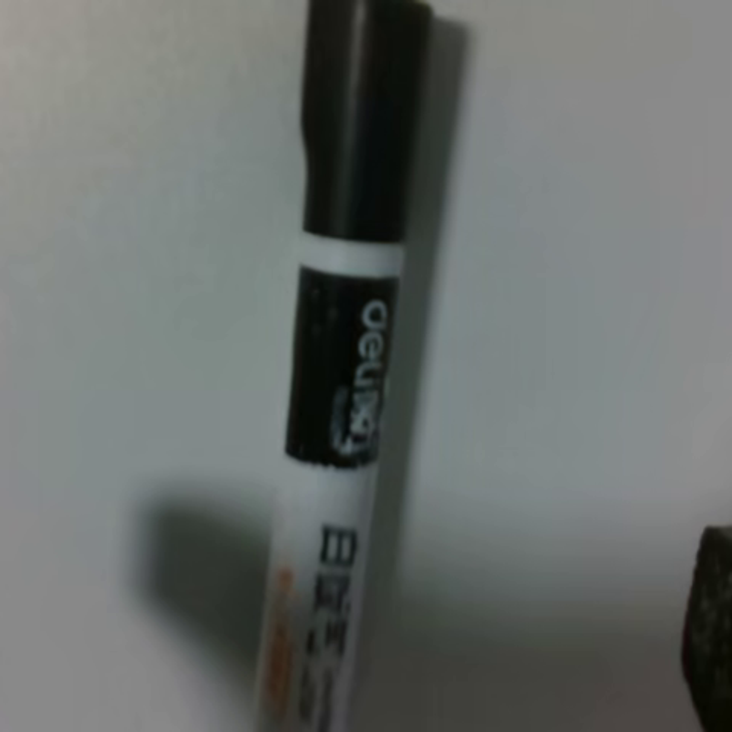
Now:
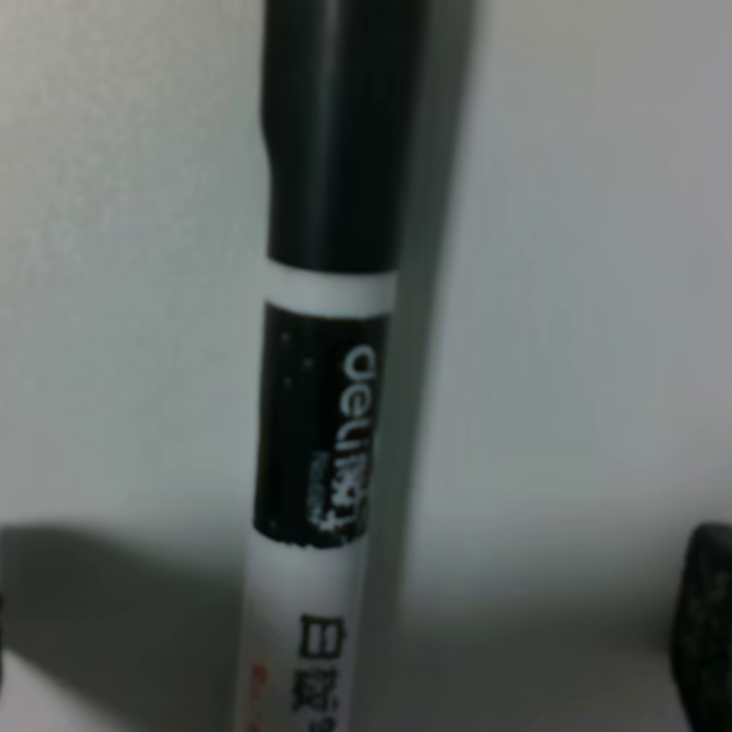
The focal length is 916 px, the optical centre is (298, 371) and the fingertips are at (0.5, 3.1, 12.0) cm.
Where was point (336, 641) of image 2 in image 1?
[350, 552]
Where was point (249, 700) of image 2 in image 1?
[276, 605]
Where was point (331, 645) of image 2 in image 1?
[346, 554]
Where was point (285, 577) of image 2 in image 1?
[310, 492]
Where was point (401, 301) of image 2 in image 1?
[409, 272]
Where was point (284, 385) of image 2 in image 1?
[313, 332]
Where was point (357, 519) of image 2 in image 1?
[369, 446]
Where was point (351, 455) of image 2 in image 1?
[366, 391]
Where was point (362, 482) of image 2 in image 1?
[374, 415]
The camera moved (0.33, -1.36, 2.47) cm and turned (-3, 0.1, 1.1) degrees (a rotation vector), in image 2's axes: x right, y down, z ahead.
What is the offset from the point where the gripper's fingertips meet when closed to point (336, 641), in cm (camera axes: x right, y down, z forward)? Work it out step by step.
In image 1: (350, 552)
Lens distortion: small
With the camera's turn undone = (350, 552) rotated by (3, -0.1, -1.1) degrees = (351, 502)
Parallax in y = 502 - 641 = -139 px
Pixels from centre = 502 - 371 = 131 px
Depth = (focal length × move down - pixels from centre × move ahead) / parallax = (916 × (-1.36) - 131 × 2.47) / (-139) = (-1245.76 - 323.57) / (-139) = -1569.33 / (-139) = 11.3 cm
Right of the camera = (x - centre x) × depth / focal length = (336 - 298) × 11.3 / 916 = 0.5 cm
Down from the camera = (y - centre y) × depth / focal length = (641 - 371) × 11.3 / 916 = 3.3 cm
Offset = (right, down, depth) - fingertips = (0.5, 3.3, 11.3) - (0.5, 3.1, 12.0) = (0.0, 0.2, -0.7) cm
Between the fingers? yes
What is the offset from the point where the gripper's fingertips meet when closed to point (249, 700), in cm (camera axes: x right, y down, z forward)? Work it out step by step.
In image 1: (276, 605)
Lens distortion: small
With the camera's turn undone = (276, 605) rotated by (3, -0.1, -1.1) degrees = (279, 555)
Parallax in y = 555 - 700 = -145 px
Pixels from centre = 555 - 371 = 184 px
Depth = (focal length × move down - pixels from centre × move ahead) / parallax = (916 × (-1.36) - 184 × 2.47) / (-145) = (-1245.76 - 454.48) / (-145) = -1700.24 / (-145) = 11.7 cm
Right of the camera = (x - centre x) × depth / focal length = (249 - 298) × 11.7 / 916 = -0.6 cm
Down from the camera = (y - centre y) × depth / focal length = (700 - 371) × 11.7 / 916 = 4.2 cm
Offset = (right, down, depth) - fingertips = (-0.6, 4.2, 11.7) - (0.5, 3.1, 12.0) = (-1.1, 1.1, -0.3) cm
Between the fingers? yes
